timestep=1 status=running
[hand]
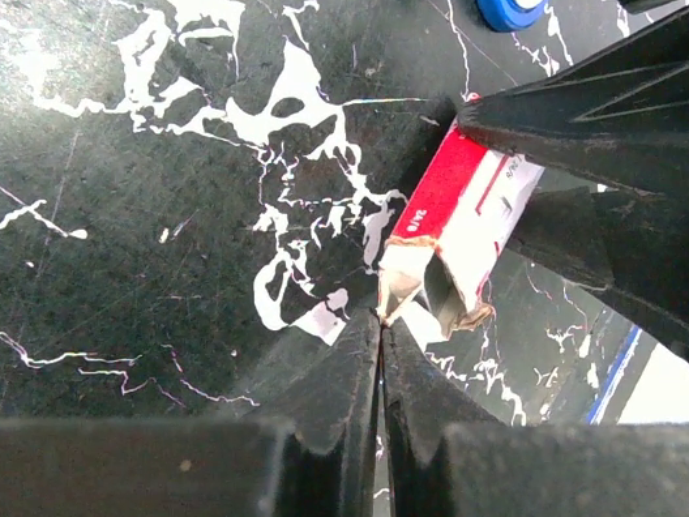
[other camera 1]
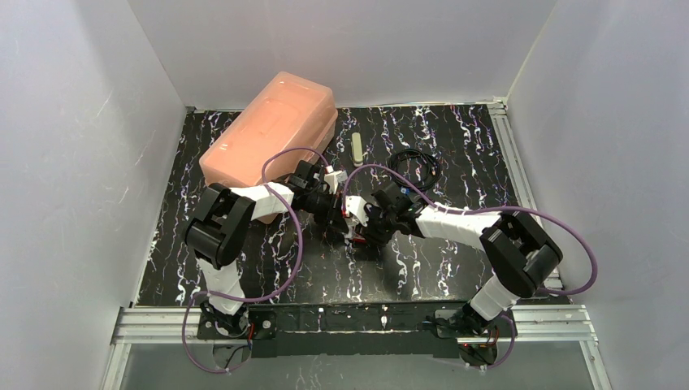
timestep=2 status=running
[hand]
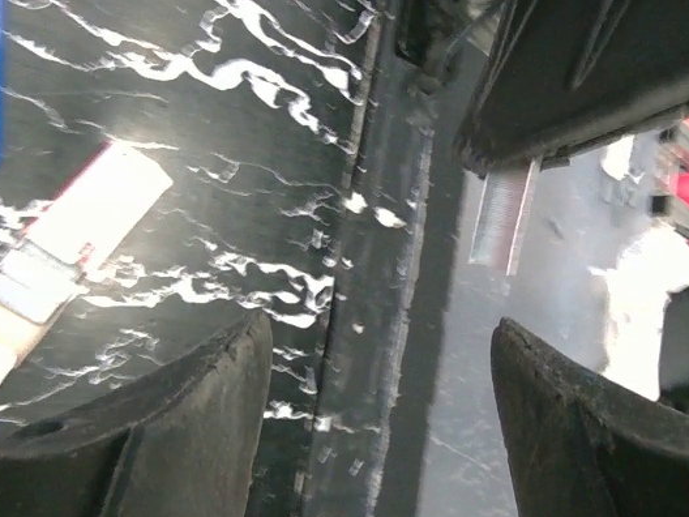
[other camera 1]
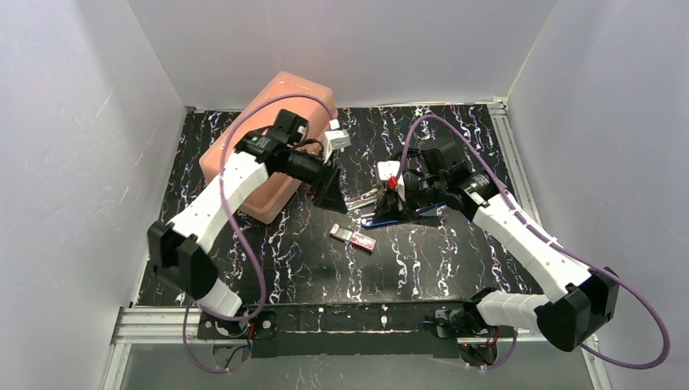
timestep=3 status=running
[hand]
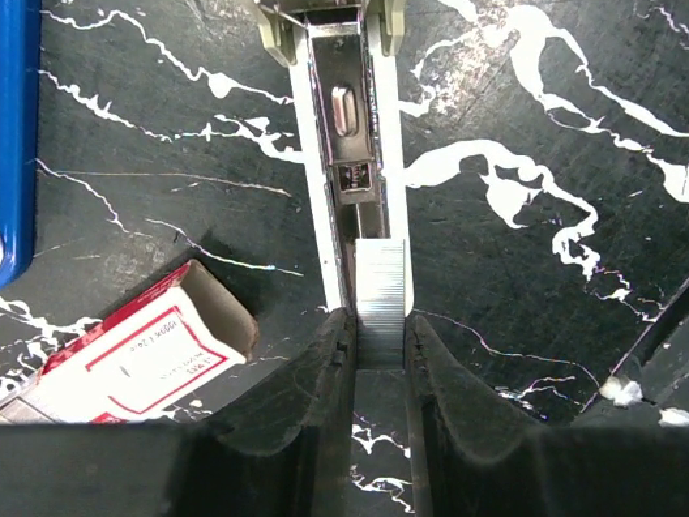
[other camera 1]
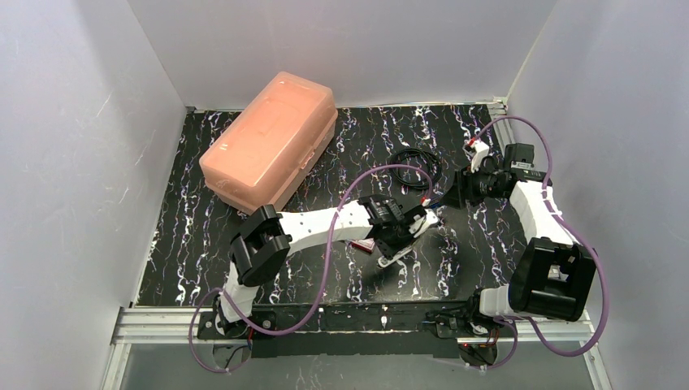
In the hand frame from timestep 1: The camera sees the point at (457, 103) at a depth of 7.2 inches.
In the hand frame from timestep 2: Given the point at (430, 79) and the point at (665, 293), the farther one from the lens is the point at (665, 293).
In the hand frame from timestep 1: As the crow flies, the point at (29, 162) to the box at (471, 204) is 4.1 inches.
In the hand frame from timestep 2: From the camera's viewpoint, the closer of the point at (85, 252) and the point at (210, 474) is the point at (210, 474).
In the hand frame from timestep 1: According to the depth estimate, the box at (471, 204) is 6.0 inches from the camera.
